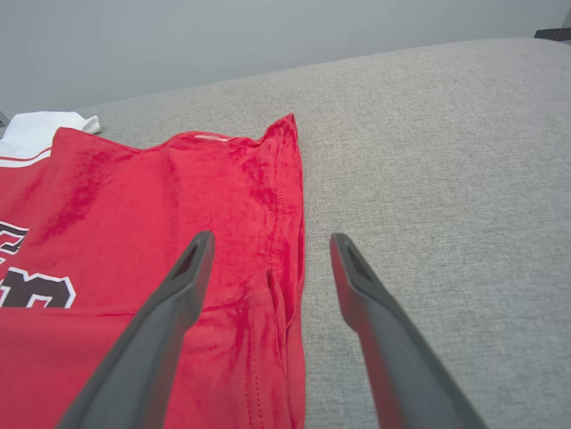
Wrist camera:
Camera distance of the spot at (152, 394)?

5.7cm

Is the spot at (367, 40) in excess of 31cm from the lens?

yes

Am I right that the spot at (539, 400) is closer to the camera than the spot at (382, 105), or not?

yes

